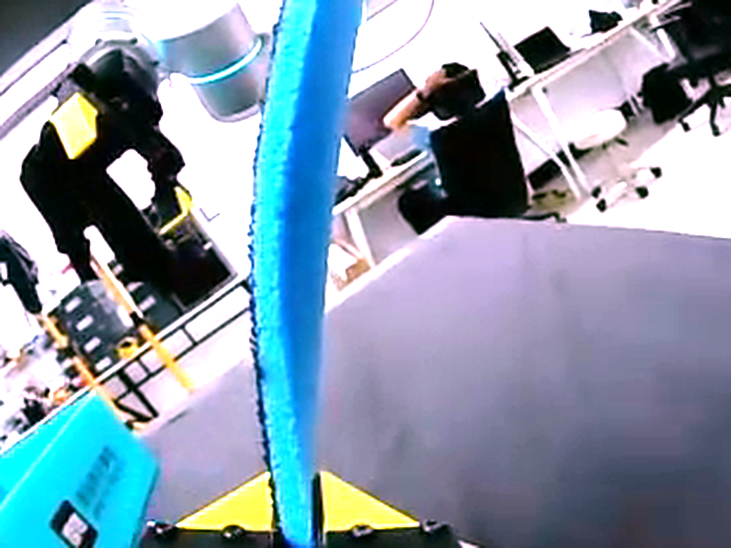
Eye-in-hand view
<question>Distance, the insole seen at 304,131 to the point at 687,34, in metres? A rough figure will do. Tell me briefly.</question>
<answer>It comes to 3.4 m.</answer>
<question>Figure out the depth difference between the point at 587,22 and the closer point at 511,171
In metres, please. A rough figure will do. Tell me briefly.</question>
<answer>1.1 m, approximately.</answer>
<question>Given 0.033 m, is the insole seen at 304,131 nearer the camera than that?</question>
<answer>No</answer>
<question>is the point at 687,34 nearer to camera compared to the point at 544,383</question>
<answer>No</answer>
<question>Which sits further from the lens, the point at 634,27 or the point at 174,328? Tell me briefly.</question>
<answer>the point at 634,27</answer>
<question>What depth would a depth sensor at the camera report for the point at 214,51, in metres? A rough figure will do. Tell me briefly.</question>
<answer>Somewhere near 0.5 m.</answer>
